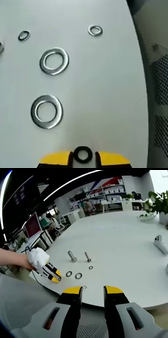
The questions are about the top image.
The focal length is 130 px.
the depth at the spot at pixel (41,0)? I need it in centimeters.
Roughly 19.4 cm from the viewpoint.
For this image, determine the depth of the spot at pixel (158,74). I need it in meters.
About 0.150 m from the camera.
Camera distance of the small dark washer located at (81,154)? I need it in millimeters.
Depth: 118 mm.
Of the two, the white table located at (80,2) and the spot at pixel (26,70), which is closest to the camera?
The spot at pixel (26,70), it seems.
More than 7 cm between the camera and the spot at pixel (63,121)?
Yes
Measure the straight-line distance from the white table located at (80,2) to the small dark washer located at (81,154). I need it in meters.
approx 0.225 m
